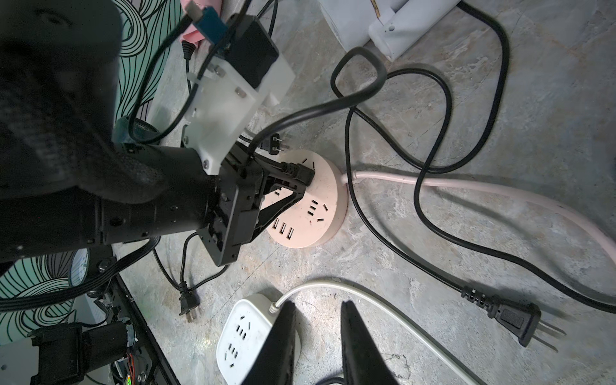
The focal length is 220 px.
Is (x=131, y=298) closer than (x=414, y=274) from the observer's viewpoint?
No

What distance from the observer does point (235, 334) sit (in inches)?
10.49

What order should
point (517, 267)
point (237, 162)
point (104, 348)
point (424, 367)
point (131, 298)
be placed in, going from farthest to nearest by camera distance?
point (131, 298), point (104, 348), point (424, 367), point (517, 267), point (237, 162)

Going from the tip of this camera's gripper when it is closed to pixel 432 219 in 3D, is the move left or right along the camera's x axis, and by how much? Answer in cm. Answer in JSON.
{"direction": "right", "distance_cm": 11.4}

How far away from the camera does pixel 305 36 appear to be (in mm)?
315

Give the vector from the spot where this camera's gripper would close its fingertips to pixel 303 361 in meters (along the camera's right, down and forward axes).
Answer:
(-0.011, 0.135, 0.156)

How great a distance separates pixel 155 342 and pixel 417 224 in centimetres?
48.3

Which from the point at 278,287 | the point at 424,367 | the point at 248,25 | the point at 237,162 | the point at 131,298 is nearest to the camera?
the point at 248,25

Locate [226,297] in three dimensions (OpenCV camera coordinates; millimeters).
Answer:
(-129, 149, 322)

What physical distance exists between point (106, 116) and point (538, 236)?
0.278 m

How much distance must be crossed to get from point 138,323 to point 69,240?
1.464ft

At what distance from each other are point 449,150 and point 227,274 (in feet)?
1.066

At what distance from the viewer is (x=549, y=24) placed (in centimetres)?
18.6

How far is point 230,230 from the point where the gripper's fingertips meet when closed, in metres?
0.076

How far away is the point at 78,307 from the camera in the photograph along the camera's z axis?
574mm

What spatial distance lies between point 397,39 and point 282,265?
0.272 m

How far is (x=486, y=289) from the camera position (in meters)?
0.183

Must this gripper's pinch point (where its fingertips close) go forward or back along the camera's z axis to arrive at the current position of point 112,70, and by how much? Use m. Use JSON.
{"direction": "back", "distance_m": 0.025}

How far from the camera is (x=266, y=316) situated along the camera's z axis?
25.3 cm

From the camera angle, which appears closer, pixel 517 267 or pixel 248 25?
pixel 248 25

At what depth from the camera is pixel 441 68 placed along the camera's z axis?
22.2cm

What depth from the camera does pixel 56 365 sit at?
32.5 centimetres

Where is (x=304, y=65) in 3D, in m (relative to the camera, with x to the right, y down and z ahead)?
(-0.011, -0.167, 0.309)

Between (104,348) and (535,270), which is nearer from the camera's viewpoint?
(535,270)

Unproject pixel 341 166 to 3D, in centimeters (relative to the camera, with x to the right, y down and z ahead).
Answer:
(3.5, -2.7, 26.1)

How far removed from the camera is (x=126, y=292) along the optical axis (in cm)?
46.1

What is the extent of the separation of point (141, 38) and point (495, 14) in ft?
2.274
